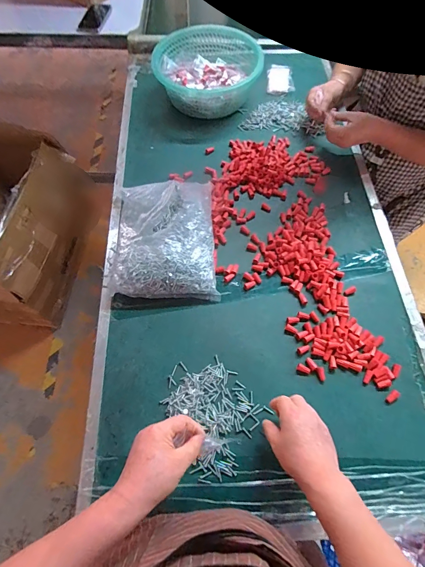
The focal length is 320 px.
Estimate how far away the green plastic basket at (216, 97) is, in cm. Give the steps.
Endpoints: (150, 67), (263, 67)
Real size: about 29.9 cm
Apparent size = 263 - 150 = 113 px
Depth = focal length * real size / apparent size = 320 * 29.9 / 113 = 84.7 cm
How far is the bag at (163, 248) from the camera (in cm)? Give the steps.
Endpoints: (168, 180), (168, 299)
Real size: about 23.7 cm
Apparent size = 299 - 180 = 119 px
Depth = focal length * real size / apparent size = 320 * 23.7 / 119 = 63.7 cm
